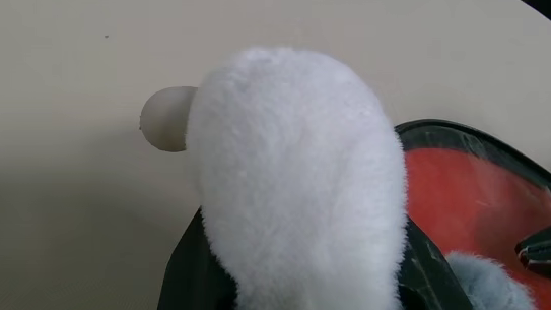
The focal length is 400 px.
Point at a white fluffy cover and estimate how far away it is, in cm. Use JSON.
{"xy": [297, 158], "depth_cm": 6.0}
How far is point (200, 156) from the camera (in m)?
0.067
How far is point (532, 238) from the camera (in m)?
0.150
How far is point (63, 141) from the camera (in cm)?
14.7
